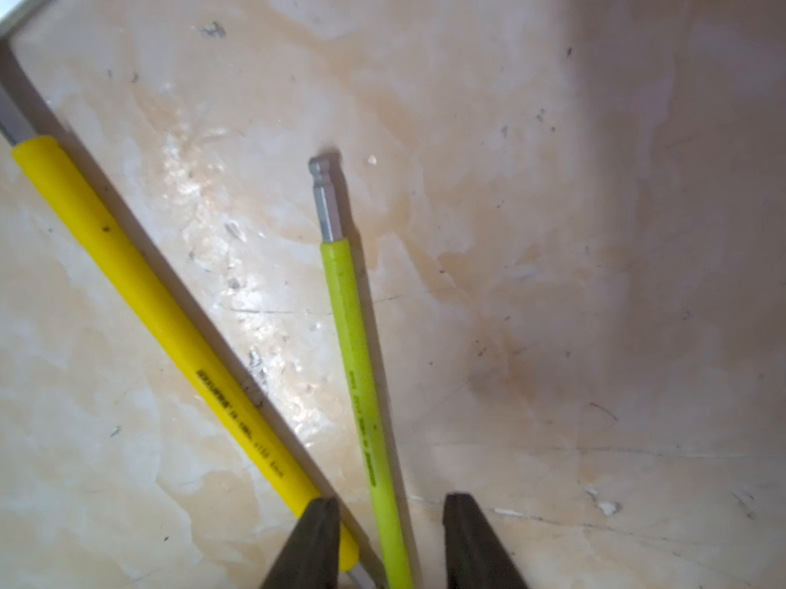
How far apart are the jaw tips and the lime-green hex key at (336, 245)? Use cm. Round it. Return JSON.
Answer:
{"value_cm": 6}
